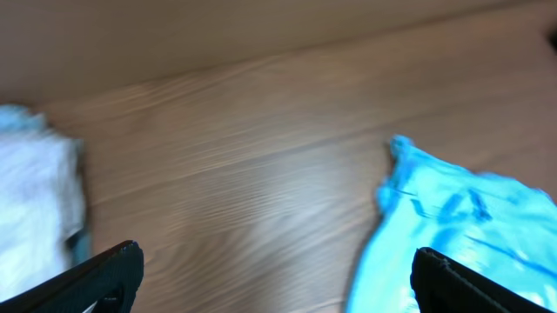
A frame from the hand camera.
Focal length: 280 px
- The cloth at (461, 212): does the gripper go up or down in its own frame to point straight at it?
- down
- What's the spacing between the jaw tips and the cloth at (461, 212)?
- 39.7 cm
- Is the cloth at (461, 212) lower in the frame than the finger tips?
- no
